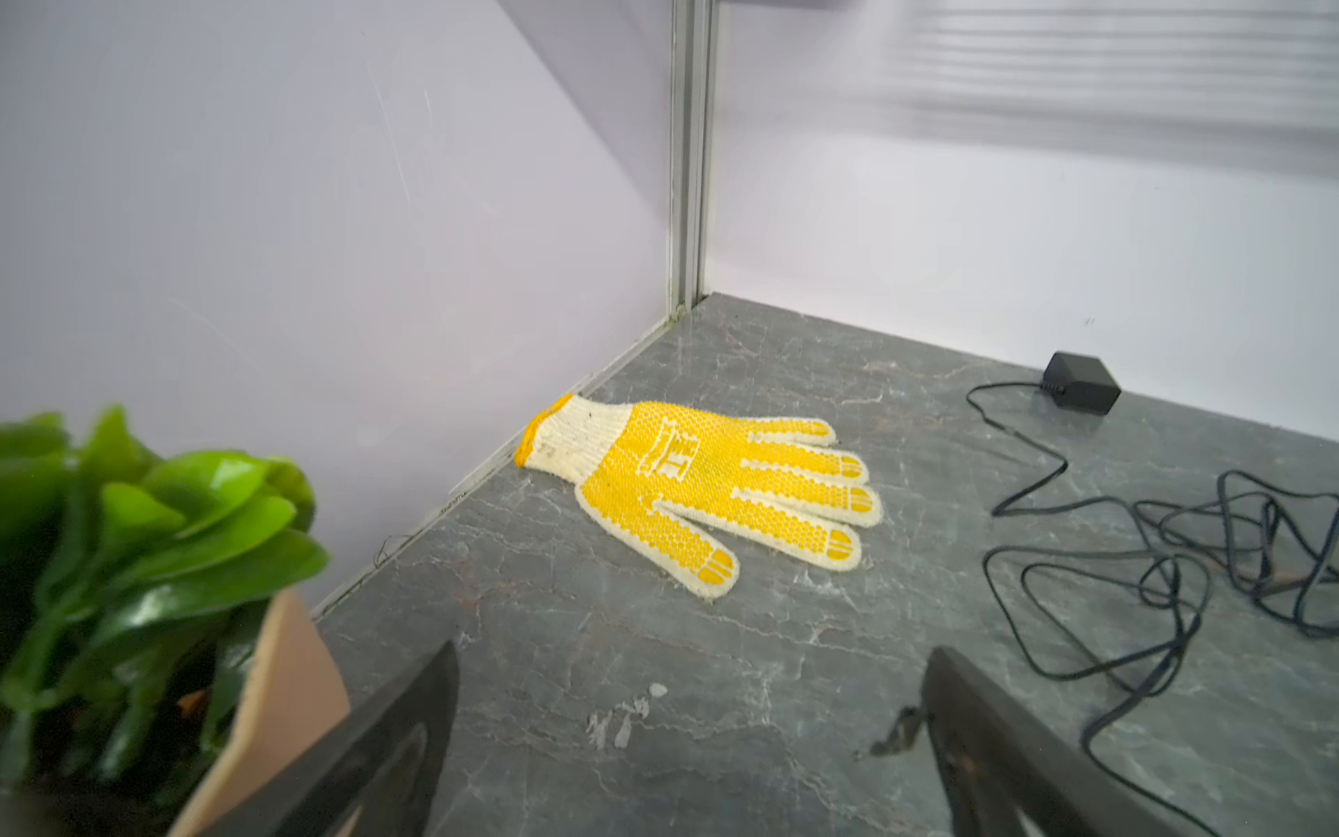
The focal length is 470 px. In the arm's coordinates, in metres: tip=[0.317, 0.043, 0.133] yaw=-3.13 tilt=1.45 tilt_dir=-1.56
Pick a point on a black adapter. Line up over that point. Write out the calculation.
Black adapter: pixel (1076, 379)
Going straight down, the gripper lands: below the picture
Offset right in the picture ~ 0.326 m
Offset up in the picture ~ 0.274 m
Picture right, in the arm's axes = (cos(yaw), sin(yaw)) = (cos(-3.13), sin(-3.13)) = (-1.000, -0.012)
Picture up, in the arm's axes = (-sin(yaw), cos(yaw)) = (0.012, -1.000)
Move = offset right * picture right + offset up * picture up = 0.326 * (-1.000, -0.012) + 0.274 * (0.012, -1.000) = (-0.323, -0.278) m
New position = tip + move = (0.317, 0.043) + (-0.323, -0.278) = (-0.006, -0.235) m
Length of the move = sqrt((-0.323)**2 + (-0.278)**2) = 0.426 m
Already lined up (within 0.02 m)? 0.426 >= 0.02, so no
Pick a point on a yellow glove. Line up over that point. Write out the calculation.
Yellow glove: pixel (657, 463)
Going straight down, the gripper lands: below the picture
Offset right in the picture ~ -0.006 m
Offset up in the picture ~ 0.193 m
Picture right, in the arm's axes = (cos(yaw), sin(yaw)) = (cos(-3.13), sin(-3.13)) = (-1.000, -0.012)
Picture up, in the arm's axes = (-sin(yaw), cos(yaw)) = (0.012, -1.000)
Move = offset right * picture right + offset up * picture up = -0.006 * (-1.000, -0.012) + 0.193 * (0.012, -1.000) = (0.008, -0.193) m
New position = tip + move = (0.317, 0.043) + (0.008, -0.193) = (0.325, -0.150) m
Length of the move = sqrt(0.008**2 + (-0.193)**2) = 0.193 m
Already lined up (within 0.02 m)? 0.193 >= 0.02, so no
